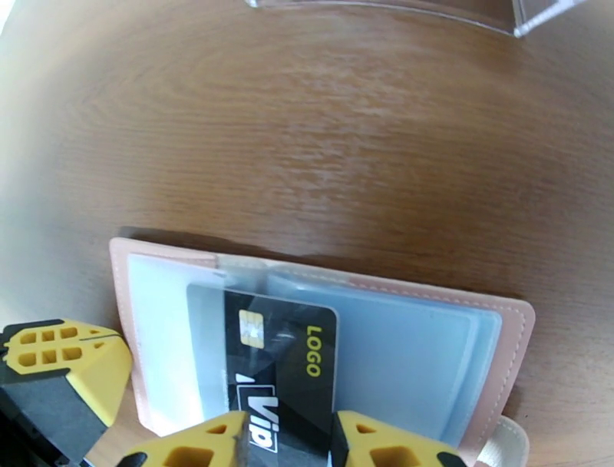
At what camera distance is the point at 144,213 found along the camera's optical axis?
0.119 meters

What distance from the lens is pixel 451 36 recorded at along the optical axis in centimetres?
7.1

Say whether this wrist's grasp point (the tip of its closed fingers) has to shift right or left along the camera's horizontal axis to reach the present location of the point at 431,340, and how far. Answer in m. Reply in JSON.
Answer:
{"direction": "right", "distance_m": 0.036}

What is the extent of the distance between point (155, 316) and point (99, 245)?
0.050m

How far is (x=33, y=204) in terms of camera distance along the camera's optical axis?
0.515 ft

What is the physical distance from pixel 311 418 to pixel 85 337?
0.101 meters

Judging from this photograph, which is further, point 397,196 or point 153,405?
point 153,405

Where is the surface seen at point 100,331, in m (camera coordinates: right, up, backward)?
(-0.092, -0.036, -0.122)

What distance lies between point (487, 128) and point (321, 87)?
0.166 feet

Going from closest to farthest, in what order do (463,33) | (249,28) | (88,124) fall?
(463,33) → (249,28) → (88,124)

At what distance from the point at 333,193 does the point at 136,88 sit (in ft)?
0.319

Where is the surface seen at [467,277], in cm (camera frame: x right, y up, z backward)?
(4.7, -0.7, -8.4)

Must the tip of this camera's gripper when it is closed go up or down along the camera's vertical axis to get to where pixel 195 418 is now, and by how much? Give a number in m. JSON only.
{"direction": "down", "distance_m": 0.023}

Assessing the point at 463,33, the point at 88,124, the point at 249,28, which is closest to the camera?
the point at 463,33

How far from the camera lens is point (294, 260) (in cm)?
10.1

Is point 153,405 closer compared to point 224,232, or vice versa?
point 224,232

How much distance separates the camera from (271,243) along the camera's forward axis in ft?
0.336

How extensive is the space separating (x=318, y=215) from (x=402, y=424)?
7.5cm

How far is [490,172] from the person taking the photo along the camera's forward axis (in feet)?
0.251

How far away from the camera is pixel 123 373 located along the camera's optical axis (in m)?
0.120

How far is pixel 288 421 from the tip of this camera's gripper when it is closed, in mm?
10

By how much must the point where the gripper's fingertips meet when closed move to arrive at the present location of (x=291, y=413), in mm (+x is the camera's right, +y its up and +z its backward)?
(-6, -2, -4)

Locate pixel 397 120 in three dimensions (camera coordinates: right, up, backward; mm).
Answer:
(27, 37, -83)

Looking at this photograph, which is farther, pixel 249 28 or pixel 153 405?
pixel 153 405

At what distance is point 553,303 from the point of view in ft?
0.247

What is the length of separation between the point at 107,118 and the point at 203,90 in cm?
5.9

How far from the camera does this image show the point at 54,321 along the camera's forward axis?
4.53 inches
